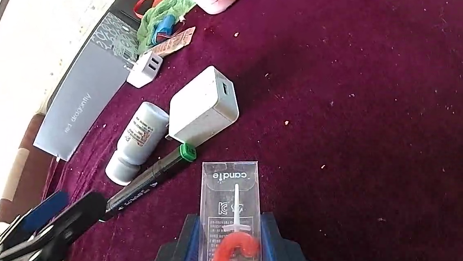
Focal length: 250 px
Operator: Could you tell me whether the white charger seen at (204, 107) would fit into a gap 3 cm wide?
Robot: no
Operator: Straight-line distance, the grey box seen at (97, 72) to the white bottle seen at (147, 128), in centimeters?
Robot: Approximately 24.7 cm.
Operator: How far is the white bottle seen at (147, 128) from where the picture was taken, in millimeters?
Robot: About 211 mm from the camera.
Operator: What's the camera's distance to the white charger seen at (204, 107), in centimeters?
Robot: Somewhere near 16.6 cm.
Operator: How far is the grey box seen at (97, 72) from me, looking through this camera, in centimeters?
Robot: Estimated at 36.6 cm.
